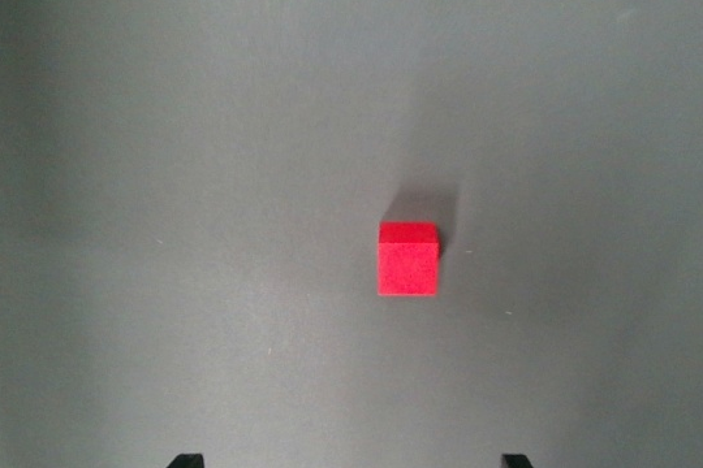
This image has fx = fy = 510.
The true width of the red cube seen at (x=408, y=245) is 34 millimetres.
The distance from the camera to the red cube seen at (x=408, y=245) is 284 millimetres.
